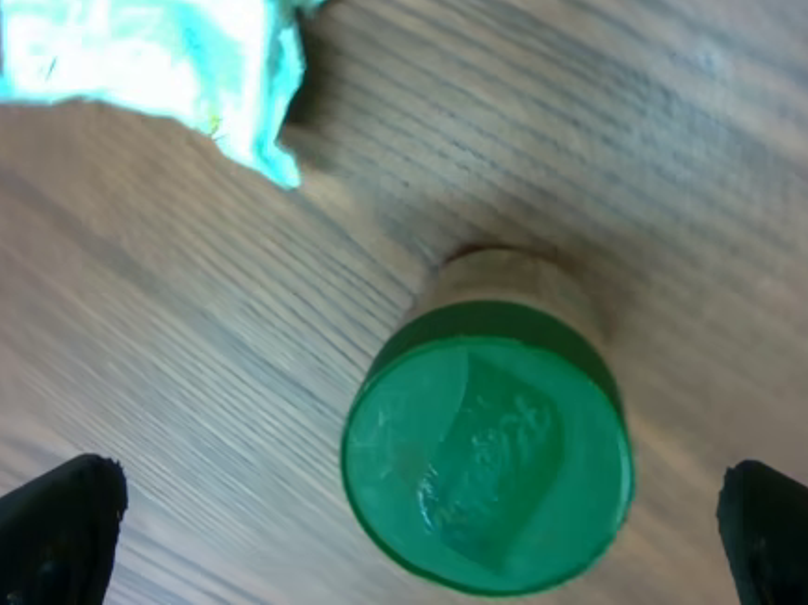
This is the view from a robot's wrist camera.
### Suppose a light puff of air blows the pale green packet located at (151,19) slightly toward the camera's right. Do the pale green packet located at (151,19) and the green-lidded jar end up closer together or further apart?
Closer together

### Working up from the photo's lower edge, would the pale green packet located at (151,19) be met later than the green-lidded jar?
Yes

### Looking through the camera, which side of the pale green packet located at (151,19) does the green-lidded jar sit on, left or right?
Right

